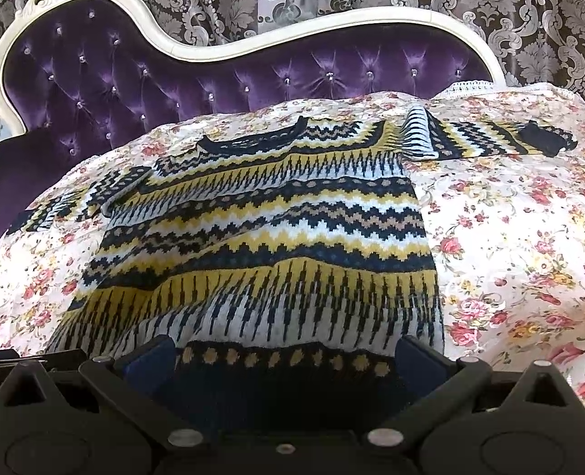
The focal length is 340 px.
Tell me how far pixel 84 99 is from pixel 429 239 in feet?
2.764

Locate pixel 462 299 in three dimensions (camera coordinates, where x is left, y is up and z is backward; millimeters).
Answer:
(-140, -49, -251)

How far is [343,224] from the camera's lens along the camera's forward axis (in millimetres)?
302

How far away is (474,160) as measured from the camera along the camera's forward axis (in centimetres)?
38.1

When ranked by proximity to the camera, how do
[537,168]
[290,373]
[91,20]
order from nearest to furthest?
[290,373]
[537,168]
[91,20]

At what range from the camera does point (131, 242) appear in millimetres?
364

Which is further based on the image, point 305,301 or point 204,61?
point 204,61

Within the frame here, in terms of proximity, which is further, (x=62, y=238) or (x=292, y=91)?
(x=292, y=91)

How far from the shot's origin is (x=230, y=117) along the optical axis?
0.674 m

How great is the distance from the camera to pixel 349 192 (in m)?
0.337

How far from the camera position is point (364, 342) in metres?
0.209

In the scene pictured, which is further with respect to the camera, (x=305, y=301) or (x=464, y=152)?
(x=464, y=152)

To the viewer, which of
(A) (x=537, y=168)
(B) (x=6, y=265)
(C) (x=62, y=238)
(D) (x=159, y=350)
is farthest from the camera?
(B) (x=6, y=265)

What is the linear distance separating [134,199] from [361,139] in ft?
1.088

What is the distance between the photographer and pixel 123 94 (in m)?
0.719

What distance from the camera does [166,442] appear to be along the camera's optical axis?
0.051 metres

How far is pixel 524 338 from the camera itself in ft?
0.566

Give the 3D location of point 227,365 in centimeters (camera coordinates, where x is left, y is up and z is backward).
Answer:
(4.2, -8.1, -20.2)

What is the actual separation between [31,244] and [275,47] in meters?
0.629

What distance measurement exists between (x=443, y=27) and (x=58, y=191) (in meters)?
0.884

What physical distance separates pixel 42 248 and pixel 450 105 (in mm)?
735

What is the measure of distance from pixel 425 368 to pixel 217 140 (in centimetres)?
56.0

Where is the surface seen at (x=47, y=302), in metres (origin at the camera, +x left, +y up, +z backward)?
(0.289, -0.072, -0.318)
